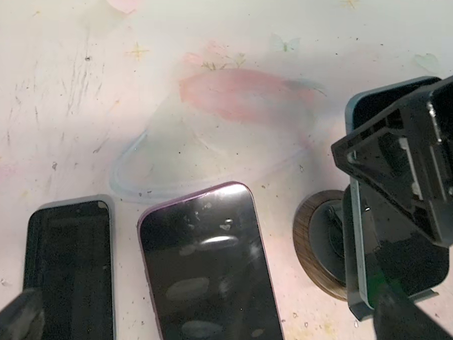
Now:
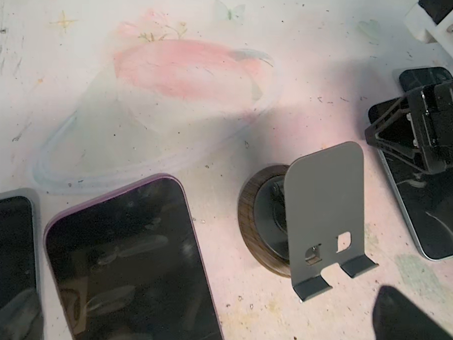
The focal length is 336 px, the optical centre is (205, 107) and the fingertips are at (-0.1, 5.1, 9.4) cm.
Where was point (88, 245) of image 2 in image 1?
[170, 238]
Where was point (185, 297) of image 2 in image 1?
[251, 296]
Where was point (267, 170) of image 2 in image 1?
[321, 194]
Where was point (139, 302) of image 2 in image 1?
[212, 294]
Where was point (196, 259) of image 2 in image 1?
[262, 261]
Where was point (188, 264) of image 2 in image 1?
[255, 265]
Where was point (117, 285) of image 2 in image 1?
[194, 276]
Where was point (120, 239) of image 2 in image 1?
[198, 235]
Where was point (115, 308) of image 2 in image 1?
[192, 297]
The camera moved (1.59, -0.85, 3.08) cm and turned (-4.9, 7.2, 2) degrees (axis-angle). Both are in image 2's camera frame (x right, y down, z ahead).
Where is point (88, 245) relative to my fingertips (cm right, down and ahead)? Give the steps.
Match in image 1: (170, 238)
Lens distortion: small
Corrected for the turn = (170, 238) rotated by (4.9, -7.2, -2) degrees = (132, 210)
Disparity in x = 132 - 88 = 44 px
Pixels from centre = 132 - 205 = -73 px
Depth = (focal length * move right - pixels from centre * move ahead) / disparity = (336 * 1.59 - (-73) * 3.08) / 44 = (534.24 - (-224.84)) / 44 = 759.08 / 44 = 17.3 cm
Right of the camera ~ -6.0 cm
Down from the camera ~ 6.5 cm
From the fingertips = (right, down, depth) - fingertips = (-6.0, 6.5, 17.3) - (-0.1, 5.1, 9.4) = (-5.9, 1.4, 7.9) cm
Is that point where the fingertips would close? no
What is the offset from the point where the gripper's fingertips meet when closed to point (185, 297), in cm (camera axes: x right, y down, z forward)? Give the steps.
Match in image 1: (251, 296)
Lens distortion: small
Corrected for the turn = (251, 296) rotated by (4.9, -7.2, -2) degrees = (213, 257)
Disparity in y = 257 - 297 = -40 px
Pixels from centre = 257 - 107 = 150 px
Depth = (focal length * move down - pixels from centre * move ahead) / disparity = (336 * (-0.85) - 150 * 3.08) / (-40) = (-285.6 - 462) / (-40) = -747.6 / (-40) = 18.7 cm
Right of the camera ~ -1.1 cm
Down from the camera ~ 9.8 cm
From the fingertips = (right, down, depth) - fingertips = (-1.1, 9.8, 18.7) - (-0.1, 5.1, 9.4) = (-1.0, 4.7, 9.3) cm
Is that point where the fingertips would close? no
